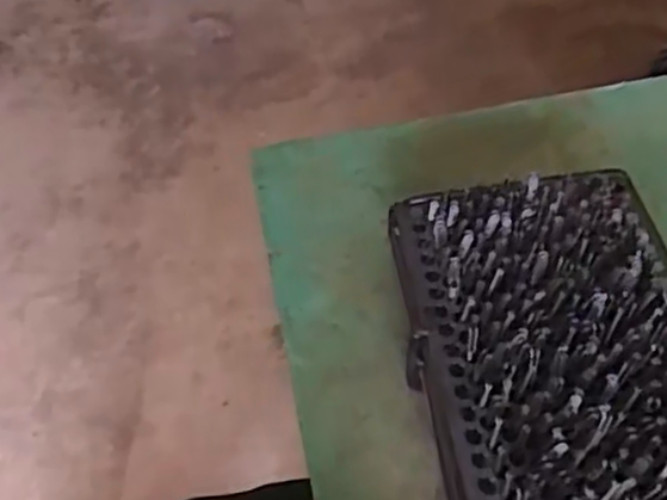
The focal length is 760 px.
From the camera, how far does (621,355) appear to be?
14.78 inches

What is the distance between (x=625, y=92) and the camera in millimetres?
597

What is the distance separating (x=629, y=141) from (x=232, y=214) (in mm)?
928

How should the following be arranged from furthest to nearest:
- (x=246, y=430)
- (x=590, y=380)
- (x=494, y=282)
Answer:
(x=246, y=430) > (x=494, y=282) > (x=590, y=380)

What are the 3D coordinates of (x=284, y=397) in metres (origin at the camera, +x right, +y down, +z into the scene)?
(-0.072, 0.215, 1.131)

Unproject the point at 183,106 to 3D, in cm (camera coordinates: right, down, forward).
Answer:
(-34.4, -32.8, 171.7)

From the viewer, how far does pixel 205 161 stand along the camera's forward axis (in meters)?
1.45

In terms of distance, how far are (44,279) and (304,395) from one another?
1.01 metres

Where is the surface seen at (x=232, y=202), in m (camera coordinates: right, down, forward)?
(-0.189, -0.090, 1.413)

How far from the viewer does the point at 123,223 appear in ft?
4.52

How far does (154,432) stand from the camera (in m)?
1.12

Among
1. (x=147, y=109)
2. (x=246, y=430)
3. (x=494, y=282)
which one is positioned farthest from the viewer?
(x=147, y=109)

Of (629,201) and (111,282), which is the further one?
(111,282)

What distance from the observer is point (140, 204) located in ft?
4.55

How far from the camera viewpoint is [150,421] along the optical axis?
3.666 ft

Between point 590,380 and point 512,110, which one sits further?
point 512,110

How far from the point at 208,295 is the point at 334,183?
2.578 ft

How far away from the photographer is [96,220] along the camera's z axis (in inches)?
54.38

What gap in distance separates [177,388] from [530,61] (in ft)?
3.22

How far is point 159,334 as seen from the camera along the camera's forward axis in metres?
1.22

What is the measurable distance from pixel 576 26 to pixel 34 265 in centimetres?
118.9

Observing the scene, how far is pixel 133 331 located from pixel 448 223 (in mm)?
874

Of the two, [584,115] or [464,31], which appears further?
[464,31]
